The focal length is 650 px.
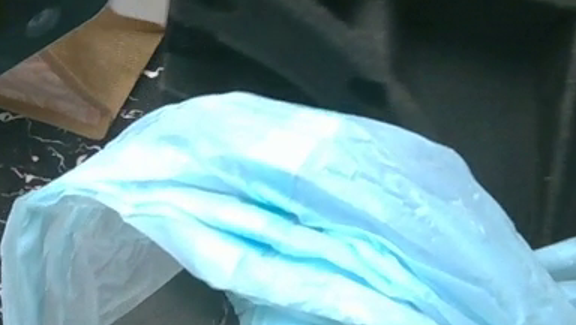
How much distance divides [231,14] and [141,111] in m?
0.50

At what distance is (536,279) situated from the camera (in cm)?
8.2

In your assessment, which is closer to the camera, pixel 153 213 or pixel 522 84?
pixel 153 213

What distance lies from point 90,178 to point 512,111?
8.0 centimetres

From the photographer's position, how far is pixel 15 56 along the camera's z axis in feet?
0.49

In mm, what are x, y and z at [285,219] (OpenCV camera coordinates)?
(0, 7, 80)

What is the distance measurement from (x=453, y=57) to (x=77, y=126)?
530mm

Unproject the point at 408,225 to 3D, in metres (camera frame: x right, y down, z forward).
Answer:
(0.014, 0.007, 0.077)

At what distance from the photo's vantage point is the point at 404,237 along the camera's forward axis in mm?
77

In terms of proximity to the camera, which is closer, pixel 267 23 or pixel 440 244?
pixel 440 244

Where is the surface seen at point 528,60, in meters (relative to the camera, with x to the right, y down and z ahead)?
(0.046, -0.020, 0.126)

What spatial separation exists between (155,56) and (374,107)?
1.806 ft

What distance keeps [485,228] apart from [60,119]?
0.58 meters

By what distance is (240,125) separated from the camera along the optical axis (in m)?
0.08

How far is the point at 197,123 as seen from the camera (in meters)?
0.09

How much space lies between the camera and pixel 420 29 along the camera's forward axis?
12.4cm

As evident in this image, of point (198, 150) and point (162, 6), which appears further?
point (162, 6)

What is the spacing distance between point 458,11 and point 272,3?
36 mm

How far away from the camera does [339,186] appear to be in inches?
3.07

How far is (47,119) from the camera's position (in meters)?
0.61

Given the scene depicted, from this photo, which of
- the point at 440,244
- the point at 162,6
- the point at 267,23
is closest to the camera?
the point at 440,244

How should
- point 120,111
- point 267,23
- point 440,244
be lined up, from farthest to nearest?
point 120,111, point 267,23, point 440,244

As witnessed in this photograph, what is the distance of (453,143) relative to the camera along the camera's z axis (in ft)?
0.40
